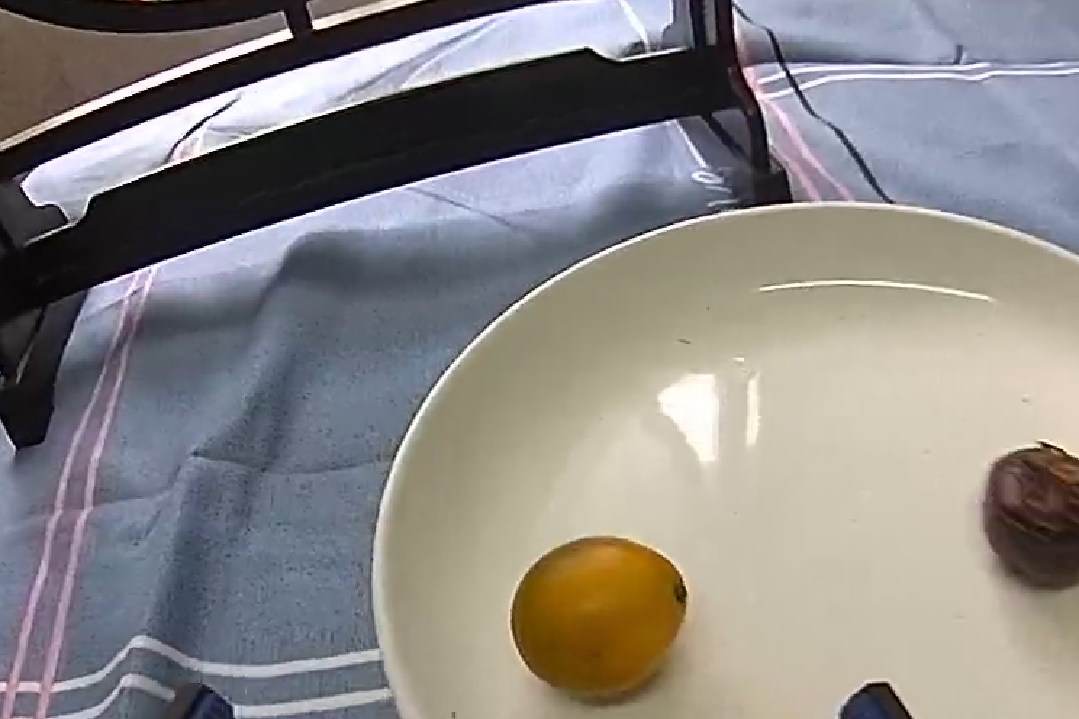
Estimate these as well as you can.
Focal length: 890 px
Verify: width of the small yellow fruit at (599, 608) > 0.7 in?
Yes

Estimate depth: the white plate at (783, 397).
10.8 in

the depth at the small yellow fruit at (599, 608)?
7.7 in

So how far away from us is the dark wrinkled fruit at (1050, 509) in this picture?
7.8 in

